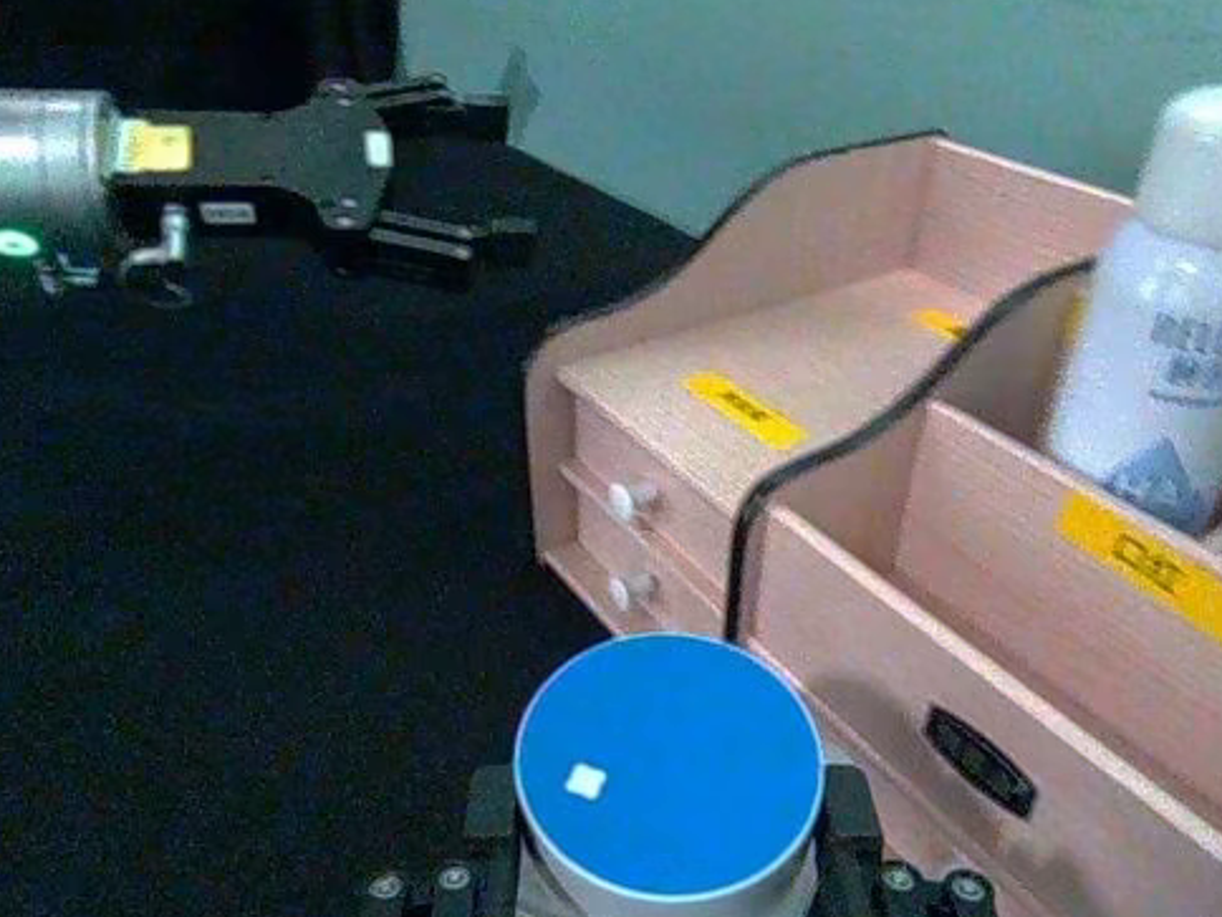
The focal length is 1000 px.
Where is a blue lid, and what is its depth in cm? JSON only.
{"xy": [670, 769], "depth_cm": 15.0}
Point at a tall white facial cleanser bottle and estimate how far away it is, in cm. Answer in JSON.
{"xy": [1198, 281], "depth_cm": 21.7}
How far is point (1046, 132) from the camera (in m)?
0.447
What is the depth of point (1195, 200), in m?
0.213
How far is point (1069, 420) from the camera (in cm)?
25.4
